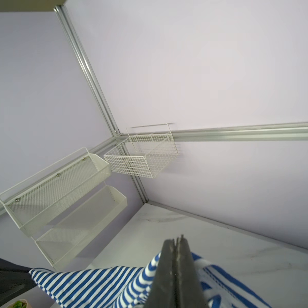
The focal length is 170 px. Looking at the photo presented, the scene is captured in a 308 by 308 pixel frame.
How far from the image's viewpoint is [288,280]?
17.95 inches

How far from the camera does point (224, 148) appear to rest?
0.538m

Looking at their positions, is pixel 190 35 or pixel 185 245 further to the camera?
pixel 190 35

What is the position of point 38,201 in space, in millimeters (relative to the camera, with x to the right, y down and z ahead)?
(-425, 165, 707)

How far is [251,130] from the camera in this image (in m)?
0.433

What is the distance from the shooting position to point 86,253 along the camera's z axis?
2.724ft

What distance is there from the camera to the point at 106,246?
85.9 cm

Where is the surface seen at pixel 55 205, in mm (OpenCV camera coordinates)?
(-321, 157, 621)

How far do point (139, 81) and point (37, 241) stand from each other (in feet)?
2.193

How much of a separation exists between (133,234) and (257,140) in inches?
26.98

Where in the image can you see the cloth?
(101,282)

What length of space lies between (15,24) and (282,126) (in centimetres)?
91.0

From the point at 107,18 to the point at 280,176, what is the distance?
732 mm

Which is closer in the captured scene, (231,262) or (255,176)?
(255,176)

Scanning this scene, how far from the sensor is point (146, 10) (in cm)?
49.9

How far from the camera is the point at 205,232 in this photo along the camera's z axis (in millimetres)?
700

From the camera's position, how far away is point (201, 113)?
532 millimetres

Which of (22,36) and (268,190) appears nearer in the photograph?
(268,190)
